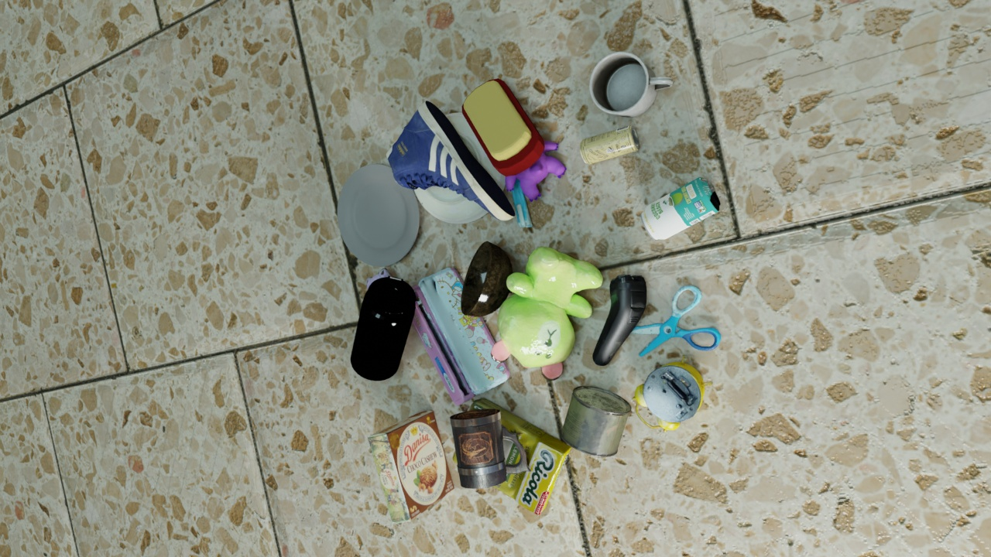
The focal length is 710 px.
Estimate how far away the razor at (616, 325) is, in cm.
106.4
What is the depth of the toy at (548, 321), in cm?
107.8
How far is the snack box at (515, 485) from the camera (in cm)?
116.2
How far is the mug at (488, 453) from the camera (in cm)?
111.6
